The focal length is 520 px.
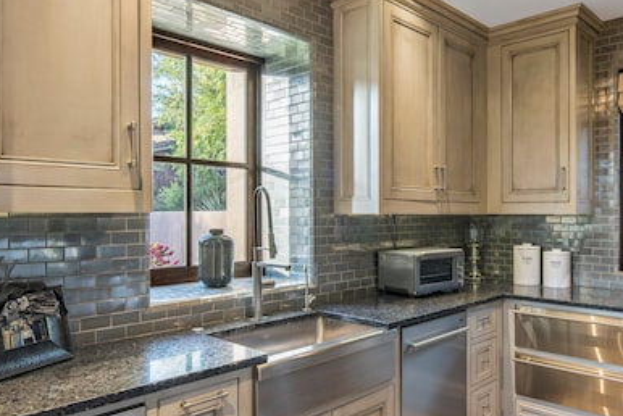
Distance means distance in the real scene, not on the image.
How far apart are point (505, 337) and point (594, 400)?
0.61 meters

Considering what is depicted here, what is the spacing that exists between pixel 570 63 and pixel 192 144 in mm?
2279

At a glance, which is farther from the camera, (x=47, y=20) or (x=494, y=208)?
(x=494, y=208)

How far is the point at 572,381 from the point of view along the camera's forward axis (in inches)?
105

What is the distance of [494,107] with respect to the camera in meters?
3.45

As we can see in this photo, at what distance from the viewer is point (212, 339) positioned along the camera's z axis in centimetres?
213

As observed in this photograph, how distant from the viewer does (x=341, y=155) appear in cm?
291

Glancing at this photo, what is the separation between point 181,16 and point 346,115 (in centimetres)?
92

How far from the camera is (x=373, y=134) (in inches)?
109

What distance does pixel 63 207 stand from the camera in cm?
174

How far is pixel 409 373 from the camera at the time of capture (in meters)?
2.43

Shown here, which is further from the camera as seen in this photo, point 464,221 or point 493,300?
point 464,221

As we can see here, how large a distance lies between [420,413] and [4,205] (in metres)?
1.94

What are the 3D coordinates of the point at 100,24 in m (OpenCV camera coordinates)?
(-0.66, -0.58, 1.85)

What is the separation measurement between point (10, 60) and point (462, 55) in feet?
8.28

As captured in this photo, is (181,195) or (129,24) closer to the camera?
(129,24)

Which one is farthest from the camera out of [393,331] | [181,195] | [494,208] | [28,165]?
[494,208]

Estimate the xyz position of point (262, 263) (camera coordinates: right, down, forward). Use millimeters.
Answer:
(-221, 267, 2494)

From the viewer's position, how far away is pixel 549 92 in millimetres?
3182

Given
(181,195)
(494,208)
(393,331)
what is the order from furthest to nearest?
(494,208) → (181,195) → (393,331)

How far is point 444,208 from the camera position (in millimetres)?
3137

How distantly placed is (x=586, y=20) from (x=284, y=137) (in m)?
2.02

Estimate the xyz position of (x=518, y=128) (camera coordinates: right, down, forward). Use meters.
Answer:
(1.38, -0.53, 3.33)
